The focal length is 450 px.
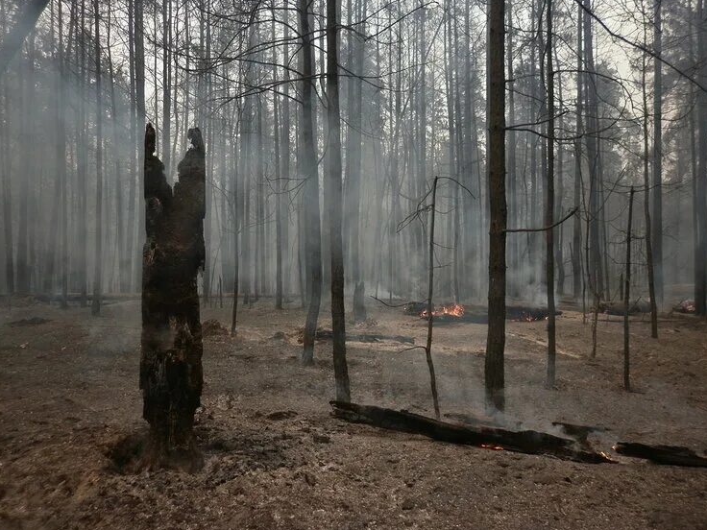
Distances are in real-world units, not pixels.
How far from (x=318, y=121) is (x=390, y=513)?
75.5 feet

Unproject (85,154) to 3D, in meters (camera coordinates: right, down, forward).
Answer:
(-9.38, -3.89, 15.98)

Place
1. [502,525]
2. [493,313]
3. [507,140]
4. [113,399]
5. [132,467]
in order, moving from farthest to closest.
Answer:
1. [507,140]
2. [113,399]
3. [493,313]
4. [132,467]
5. [502,525]

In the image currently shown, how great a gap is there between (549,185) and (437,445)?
4.43 meters

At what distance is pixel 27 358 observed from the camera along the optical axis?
7.76 meters

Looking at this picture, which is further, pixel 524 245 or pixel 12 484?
pixel 524 245

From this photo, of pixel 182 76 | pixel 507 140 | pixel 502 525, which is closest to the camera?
pixel 502 525

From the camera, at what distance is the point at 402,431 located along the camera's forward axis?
4.37 meters

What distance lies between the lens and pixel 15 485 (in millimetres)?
3086

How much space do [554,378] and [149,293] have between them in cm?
598

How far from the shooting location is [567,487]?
10.4 feet

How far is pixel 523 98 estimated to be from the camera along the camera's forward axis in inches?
851

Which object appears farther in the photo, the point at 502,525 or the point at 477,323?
the point at 477,323

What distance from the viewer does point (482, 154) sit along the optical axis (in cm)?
2515

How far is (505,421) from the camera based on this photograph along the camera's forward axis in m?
4.72

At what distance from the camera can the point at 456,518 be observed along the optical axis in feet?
9.24

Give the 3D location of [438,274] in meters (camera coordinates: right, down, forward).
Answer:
(5.00, 0.53, 26.26)

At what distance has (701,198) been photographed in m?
14.7

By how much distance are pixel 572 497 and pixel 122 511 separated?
9.54ft

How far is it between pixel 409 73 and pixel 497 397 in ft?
63.8

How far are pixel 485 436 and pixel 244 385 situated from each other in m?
3.77

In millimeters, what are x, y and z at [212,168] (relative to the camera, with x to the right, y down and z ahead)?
(-7318, -5041, 23652)

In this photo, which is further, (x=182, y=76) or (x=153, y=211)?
(x=182, y=76)
